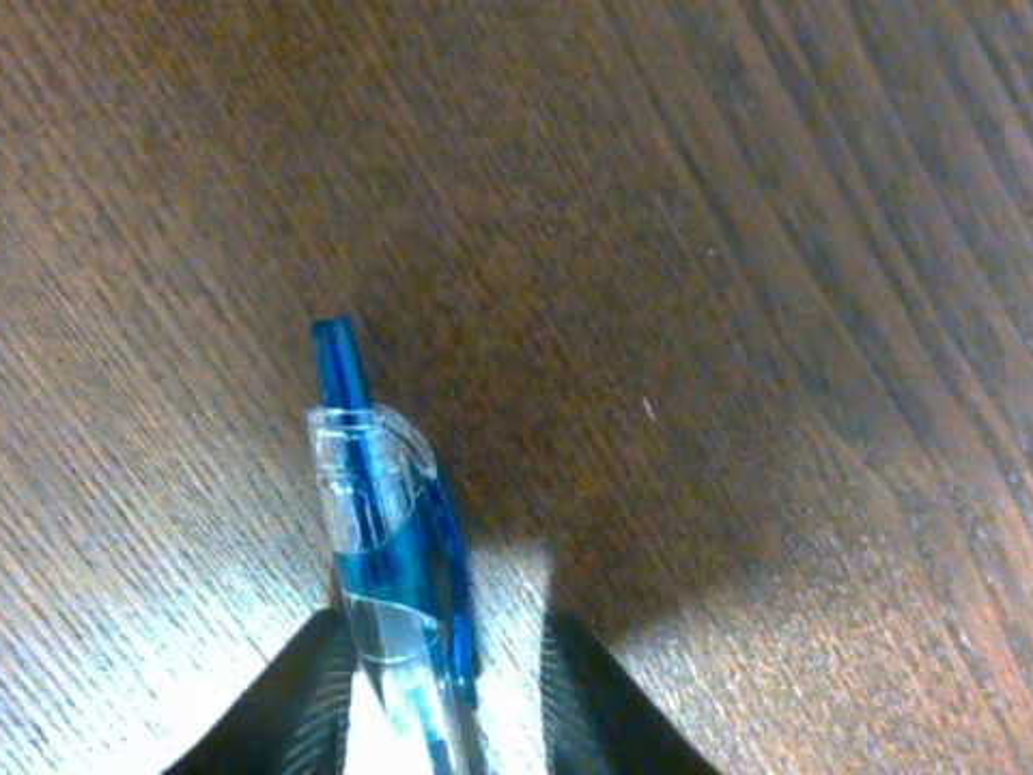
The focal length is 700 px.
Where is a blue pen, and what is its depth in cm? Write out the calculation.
Pixel: (384, 498)
Endpoints: (336, 560), (460, 530)
Apparent size = √((460 − 336)² + (560 − 530)²) = 128 px
True size ≈ 1.7 cm
Depth = focal length × true size ÷ apparent size = 700 × 1.7 ÷ 128 = 9.3 cm
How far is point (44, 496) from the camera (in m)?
0.096
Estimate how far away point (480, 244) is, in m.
0.088
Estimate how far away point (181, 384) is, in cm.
9.2
